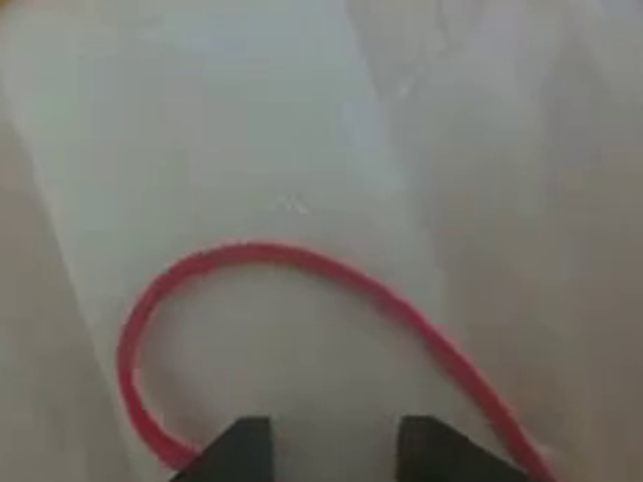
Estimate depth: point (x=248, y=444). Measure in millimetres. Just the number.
94
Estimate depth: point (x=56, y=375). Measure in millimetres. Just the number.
118
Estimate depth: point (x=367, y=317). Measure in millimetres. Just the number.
118
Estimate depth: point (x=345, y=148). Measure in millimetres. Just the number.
119
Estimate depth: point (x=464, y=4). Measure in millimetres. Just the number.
119
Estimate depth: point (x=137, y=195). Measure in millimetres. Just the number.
119
